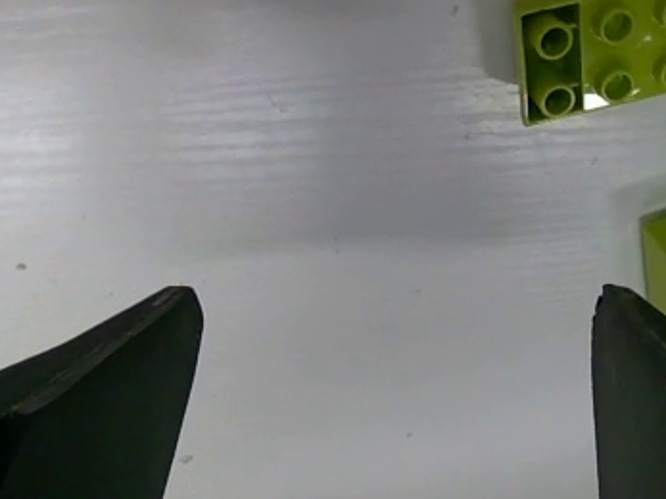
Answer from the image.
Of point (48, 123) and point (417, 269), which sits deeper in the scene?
point (417, 269)
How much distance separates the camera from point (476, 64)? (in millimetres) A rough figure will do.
199 mm
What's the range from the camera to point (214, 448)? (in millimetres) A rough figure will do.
273 mm
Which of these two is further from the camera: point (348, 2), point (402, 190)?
point (402, 190)
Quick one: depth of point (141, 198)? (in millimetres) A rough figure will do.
212 mm
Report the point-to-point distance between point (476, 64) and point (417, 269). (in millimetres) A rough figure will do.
69 mm
